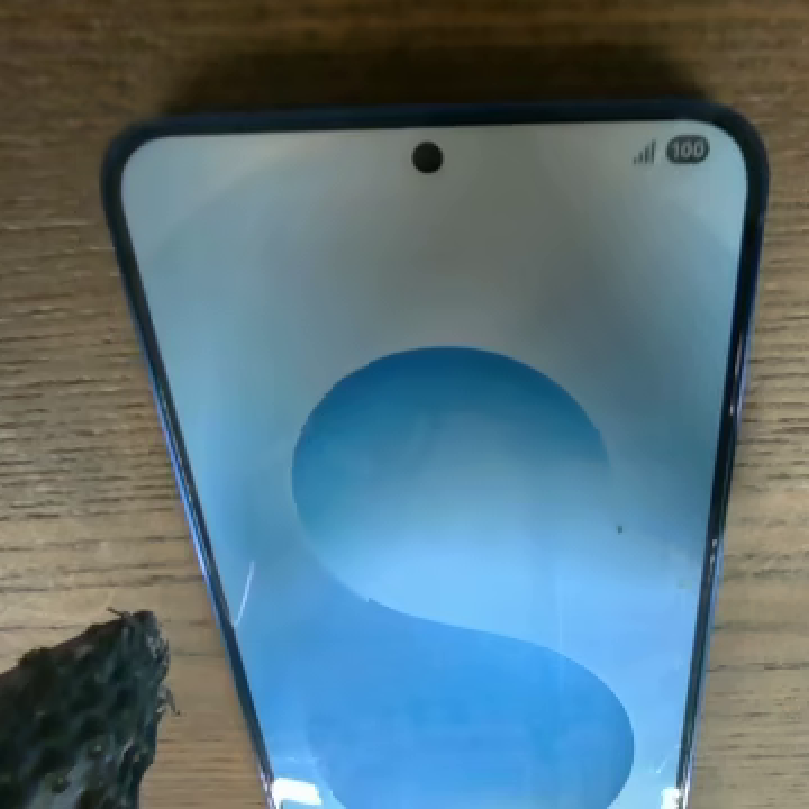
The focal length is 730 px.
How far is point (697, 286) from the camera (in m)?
0.088
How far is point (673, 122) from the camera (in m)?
0.079
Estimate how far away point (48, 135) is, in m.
0.088
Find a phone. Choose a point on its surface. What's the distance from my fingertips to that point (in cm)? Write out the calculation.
Where the fingertips would meet: at (506, 664), depth ≈ 9.5 cm
Phone: at (446, 282), depth ≈ 8.7 cm
Forward = object depth - fingertip depth = 8.7 - 9.5 = -0.8 cm
Right of the fingertips ≈ -0.7 cm
Down from the fingertips ≈ -4.9 cm
Straight-line distance = sqrt(forward^2 + right^2 + down^2) = sqrt((-0.8)^2 + (-0.7)^2 + (-4.9)^2) = 5.0 cm
